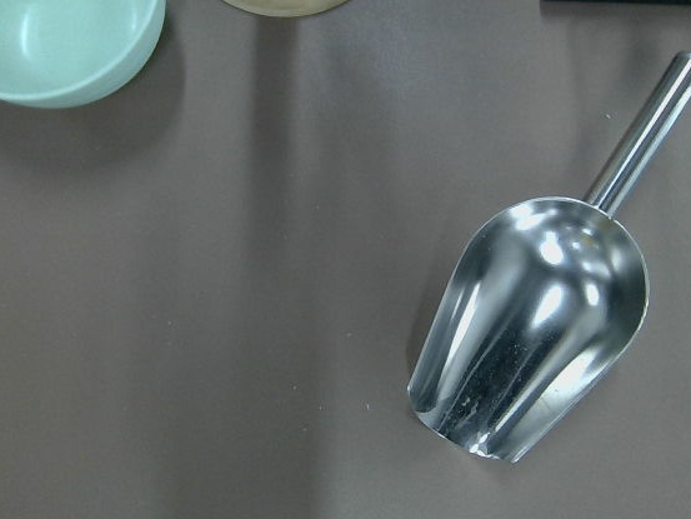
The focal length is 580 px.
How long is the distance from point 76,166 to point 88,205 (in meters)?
0.025

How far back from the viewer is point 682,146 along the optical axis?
13.36 inches

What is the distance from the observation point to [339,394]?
13.10 inches

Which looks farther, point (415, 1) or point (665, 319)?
point (415, 1)

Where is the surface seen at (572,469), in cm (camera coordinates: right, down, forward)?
(12.8, 11.8, 32.2)

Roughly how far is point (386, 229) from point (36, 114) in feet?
0.743

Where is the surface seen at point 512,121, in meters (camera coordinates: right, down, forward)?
(0.101, -0.083, 0.346)

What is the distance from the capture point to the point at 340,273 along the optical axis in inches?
13.40

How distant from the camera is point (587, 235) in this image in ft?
0.980

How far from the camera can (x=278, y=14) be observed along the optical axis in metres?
0.359

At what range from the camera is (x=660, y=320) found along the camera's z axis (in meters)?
0.328

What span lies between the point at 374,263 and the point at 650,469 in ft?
0.636

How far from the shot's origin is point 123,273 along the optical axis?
0.346 metres

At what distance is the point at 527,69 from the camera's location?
349 mm

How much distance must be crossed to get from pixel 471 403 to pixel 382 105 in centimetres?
18.2

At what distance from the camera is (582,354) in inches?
11.81

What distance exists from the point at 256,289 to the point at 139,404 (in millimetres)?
94

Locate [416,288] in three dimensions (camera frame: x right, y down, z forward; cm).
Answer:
(4.2, 1.7, 33.8)

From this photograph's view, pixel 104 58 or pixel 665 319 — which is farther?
pixel 104 58

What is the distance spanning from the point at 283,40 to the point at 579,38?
0.596ft

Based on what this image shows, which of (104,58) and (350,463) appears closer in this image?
(350,463)
